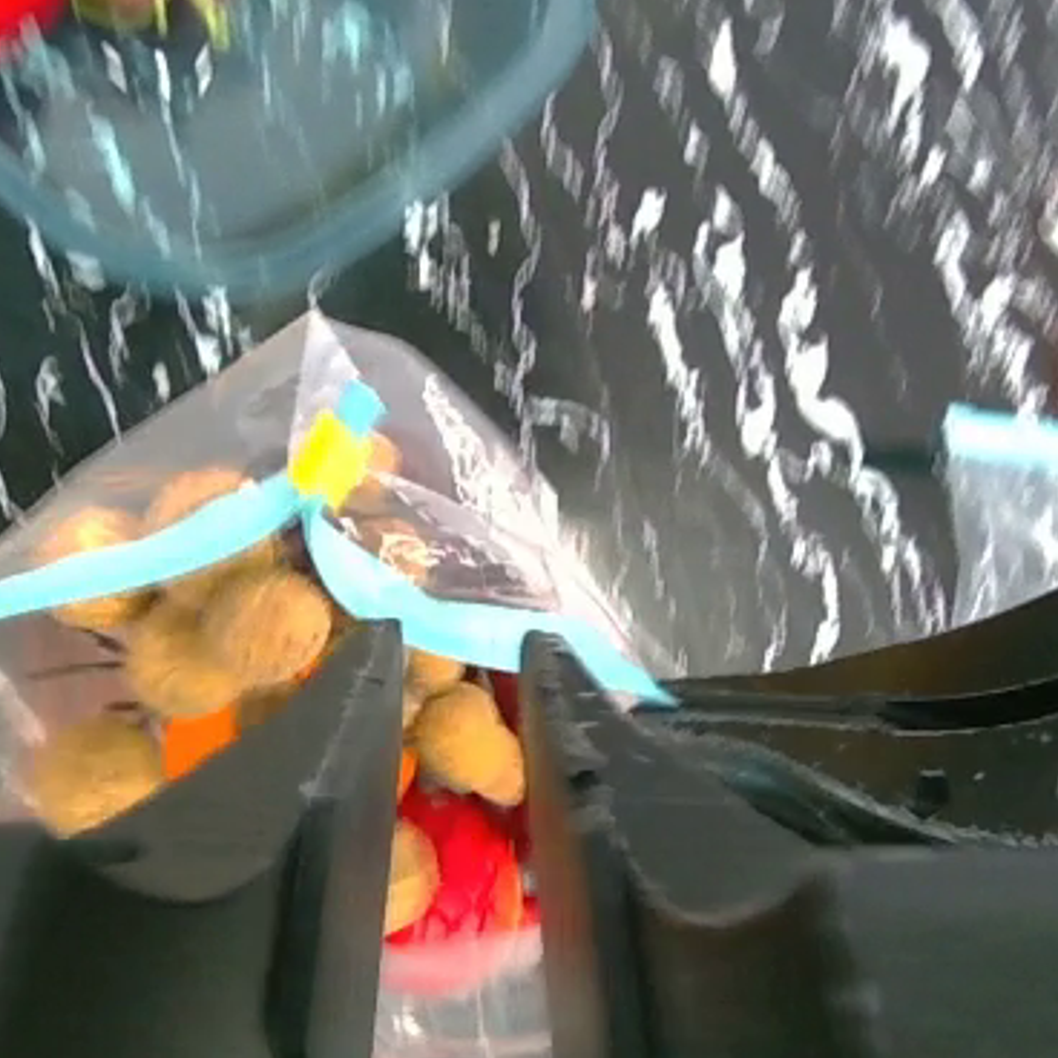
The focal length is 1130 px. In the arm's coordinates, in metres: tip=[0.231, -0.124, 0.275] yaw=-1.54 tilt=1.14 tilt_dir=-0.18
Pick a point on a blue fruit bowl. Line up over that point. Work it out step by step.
Blue fruit bowl: at (409, 18)
Spot straight below the gripper: (152, 718)
Gap right in the image ≈ 0.084 m
Gap up in the image ≈ 0.296 m
Image right, in the arm's axes = (cos(yaw), sin(yaw)) = (cos(-1.54), sin(-1.54)) = (0.031, -1.000)
Image up, in the arm's axes = (-sin(yaw), cos(yaw)) = (1.000, 0.031)
Move = gap right × image right + gap up × image up = 0.084 × (0.031, -1.000) + 0.296 × (1.000, 0.031) = (0.299, -0.075) m
Target = tip + move = (0.231, -0.124) + (0.299, -0.075) = (0.530, -0.199) m
Length of the move = √(0.299² + (-0.075)²) = 0.308 m
Already lined up (within 0.02 m)? 0.308 ≥ 0.02, so no
